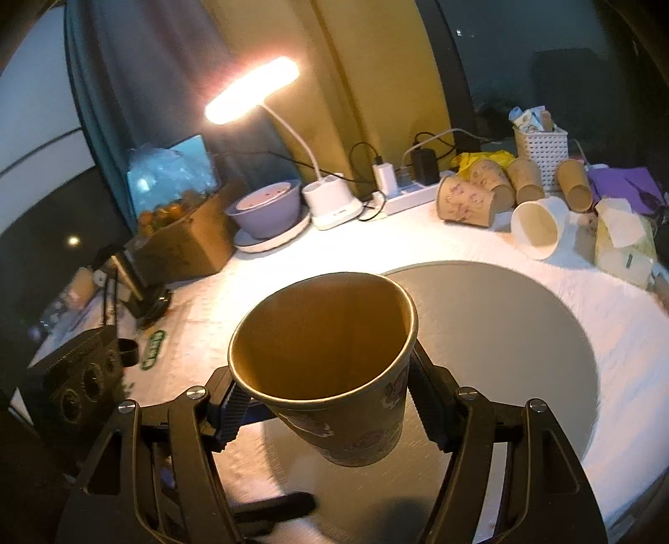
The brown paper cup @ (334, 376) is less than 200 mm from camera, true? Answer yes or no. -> yes
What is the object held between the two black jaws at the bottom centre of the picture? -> It is a brown paper cup with a printed pattern on its side.
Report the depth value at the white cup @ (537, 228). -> about 235 mm
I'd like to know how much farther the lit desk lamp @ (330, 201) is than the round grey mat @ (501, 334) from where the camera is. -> about 311 mm
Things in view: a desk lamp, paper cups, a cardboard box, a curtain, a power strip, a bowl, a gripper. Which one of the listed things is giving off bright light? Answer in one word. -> Lamp
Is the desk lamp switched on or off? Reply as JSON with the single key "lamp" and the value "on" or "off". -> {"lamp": "on"}
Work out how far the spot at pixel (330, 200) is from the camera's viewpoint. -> about 502 mm
